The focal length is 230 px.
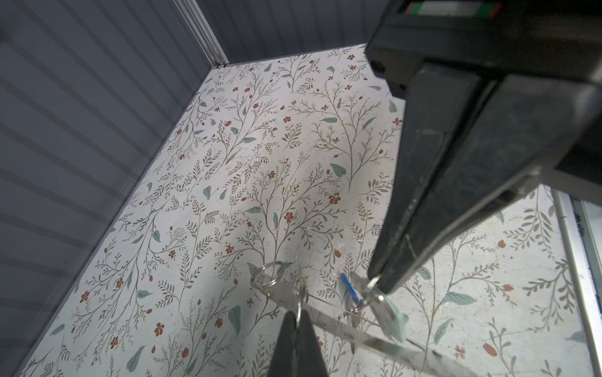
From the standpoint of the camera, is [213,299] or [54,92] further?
[54,92]

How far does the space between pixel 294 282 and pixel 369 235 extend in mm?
115

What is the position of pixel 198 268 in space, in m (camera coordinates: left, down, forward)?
(0.164, 0.119, 0.359)

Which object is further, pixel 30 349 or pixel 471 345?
pixel 30 349

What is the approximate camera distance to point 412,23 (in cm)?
8.6

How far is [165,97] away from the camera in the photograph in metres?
0.60

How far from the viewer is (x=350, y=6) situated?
53.7 cm

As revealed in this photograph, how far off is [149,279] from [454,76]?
0.46 m

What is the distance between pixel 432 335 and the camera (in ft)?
0.78

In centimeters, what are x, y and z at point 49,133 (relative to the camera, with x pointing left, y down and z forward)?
(45.6, -9.2, 40.5)

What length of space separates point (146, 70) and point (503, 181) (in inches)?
27.79

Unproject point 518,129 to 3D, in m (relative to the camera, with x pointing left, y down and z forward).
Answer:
(-0.057, -0.015, 0.062)

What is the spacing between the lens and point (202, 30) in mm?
668

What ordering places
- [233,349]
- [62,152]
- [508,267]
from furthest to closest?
[62,152]
[233,349]
[508,267]

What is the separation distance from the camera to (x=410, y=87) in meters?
0.08

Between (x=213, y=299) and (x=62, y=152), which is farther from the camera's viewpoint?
(x=62, y=152)

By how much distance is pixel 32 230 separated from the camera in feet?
1.29

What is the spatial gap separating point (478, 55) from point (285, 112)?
0.44 meters

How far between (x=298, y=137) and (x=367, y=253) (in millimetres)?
238

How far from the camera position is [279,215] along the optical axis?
364 millimetres

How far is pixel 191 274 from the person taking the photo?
0.36m

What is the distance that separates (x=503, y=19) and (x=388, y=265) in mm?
81

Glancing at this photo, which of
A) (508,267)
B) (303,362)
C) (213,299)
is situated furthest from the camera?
(213,299)
